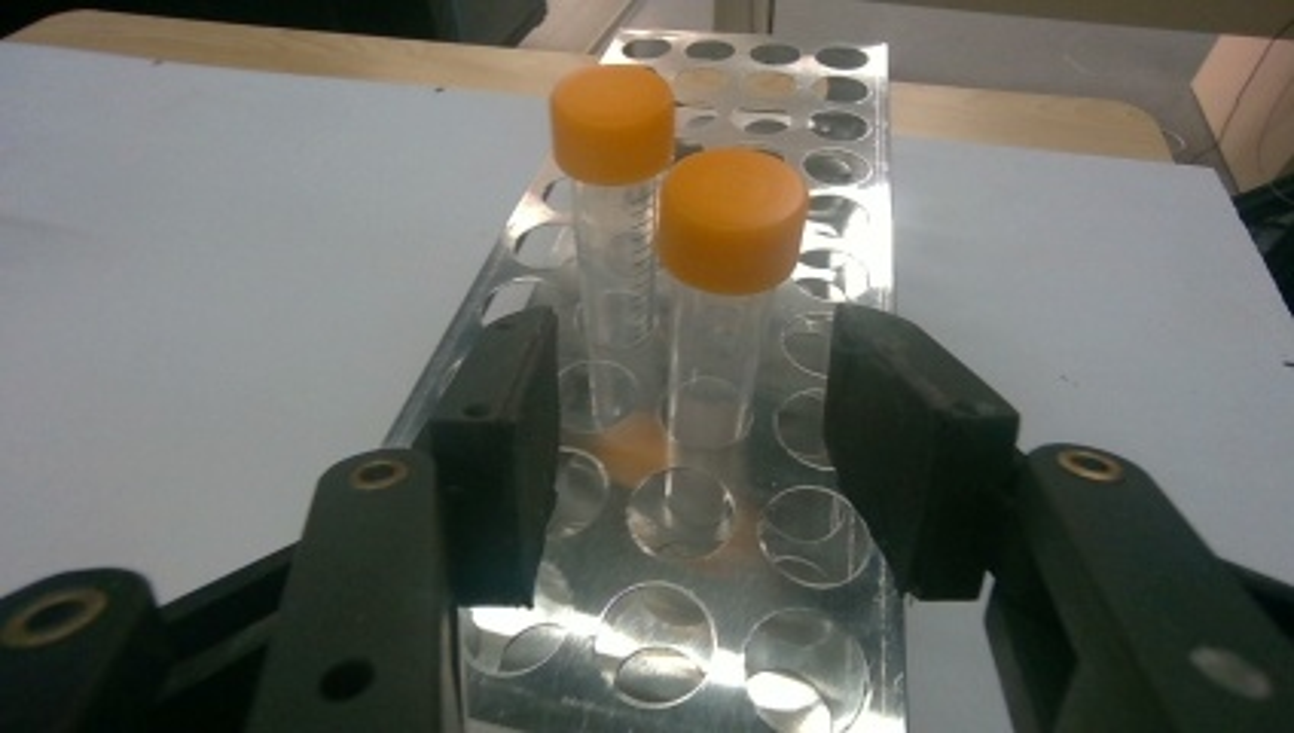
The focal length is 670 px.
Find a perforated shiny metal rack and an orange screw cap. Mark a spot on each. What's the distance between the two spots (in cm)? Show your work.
Perforated shiny metal rack: at (712, 621), depth ≈ 10.6 cm
Orange screw cap: at (611, 99), depth ≈ 10.7 cm
Offset in the image plane ≈ 8.5 cm
Depth offset = 10.7 − 10.6 = 0.1 cm
Total distance = √(offset in the image plane² + depth offset²) = √(8.5² + 0.1²) = 8.5 cm
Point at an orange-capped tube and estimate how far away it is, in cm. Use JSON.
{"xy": [733, 221], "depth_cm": 7.6}
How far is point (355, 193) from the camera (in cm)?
31.8
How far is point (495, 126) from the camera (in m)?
0.354
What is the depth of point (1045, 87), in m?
1.719
